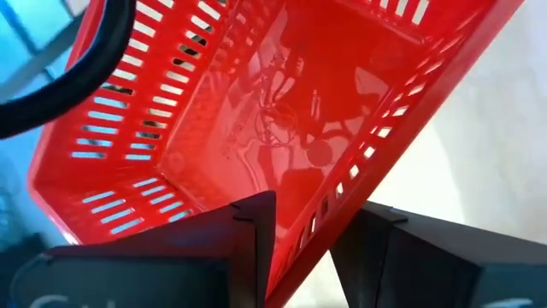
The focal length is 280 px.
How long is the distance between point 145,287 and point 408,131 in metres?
0.080

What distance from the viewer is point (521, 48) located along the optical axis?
26.2 centimetres

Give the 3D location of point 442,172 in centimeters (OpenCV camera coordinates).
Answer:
(19.5, 1.9, 32.0)

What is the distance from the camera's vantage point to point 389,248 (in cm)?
6.2

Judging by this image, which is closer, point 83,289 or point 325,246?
point 83,289

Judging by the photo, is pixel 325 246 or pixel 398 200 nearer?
pixel 325 246

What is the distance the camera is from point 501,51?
10.51 inches

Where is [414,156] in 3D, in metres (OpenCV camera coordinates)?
(0.165, 0.001, 0.324)

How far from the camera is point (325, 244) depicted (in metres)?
0.091

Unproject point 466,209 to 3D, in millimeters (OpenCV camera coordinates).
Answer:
(227, 63, 325)

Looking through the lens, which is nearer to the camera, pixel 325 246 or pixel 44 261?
pixel 44 261

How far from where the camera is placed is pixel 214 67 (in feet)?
0.857

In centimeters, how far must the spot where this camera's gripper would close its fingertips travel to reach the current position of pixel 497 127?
29.2

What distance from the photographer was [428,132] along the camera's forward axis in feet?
1.018

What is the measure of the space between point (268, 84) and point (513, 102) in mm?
250

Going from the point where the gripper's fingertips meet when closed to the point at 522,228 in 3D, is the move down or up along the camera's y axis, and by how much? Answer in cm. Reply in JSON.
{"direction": "down", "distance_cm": 6.4}

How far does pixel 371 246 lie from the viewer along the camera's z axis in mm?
67

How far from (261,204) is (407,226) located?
0.043 m

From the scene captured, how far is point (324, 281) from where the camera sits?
1.228 ft

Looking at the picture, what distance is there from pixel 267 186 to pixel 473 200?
249 mm

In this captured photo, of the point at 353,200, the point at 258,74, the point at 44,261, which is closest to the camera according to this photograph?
the point at 44,261

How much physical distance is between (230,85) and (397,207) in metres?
0.255

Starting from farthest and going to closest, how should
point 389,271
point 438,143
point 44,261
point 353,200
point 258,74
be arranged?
point 438,143 → point 258,74 → point 353,200 → point 389,271 → point 44,261

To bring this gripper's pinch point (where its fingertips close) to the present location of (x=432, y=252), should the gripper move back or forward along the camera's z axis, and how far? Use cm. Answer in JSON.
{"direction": "back", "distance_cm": 5.7}

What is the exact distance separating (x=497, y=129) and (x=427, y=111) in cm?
27.9

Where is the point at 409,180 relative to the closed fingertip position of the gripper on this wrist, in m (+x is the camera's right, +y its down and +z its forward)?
(0.154, 0.011, 0.225)

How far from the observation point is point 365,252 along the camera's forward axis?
7.0 centimetres
